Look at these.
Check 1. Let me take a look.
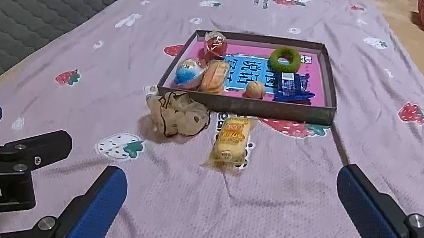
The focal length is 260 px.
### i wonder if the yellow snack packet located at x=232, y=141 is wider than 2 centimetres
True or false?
true

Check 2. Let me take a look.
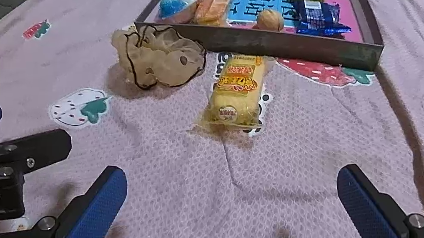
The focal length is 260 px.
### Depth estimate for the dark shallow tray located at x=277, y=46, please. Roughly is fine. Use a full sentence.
In this image, the depth of the dark shallow tray located at x=277, y=46 is roughly 28 centimetres.

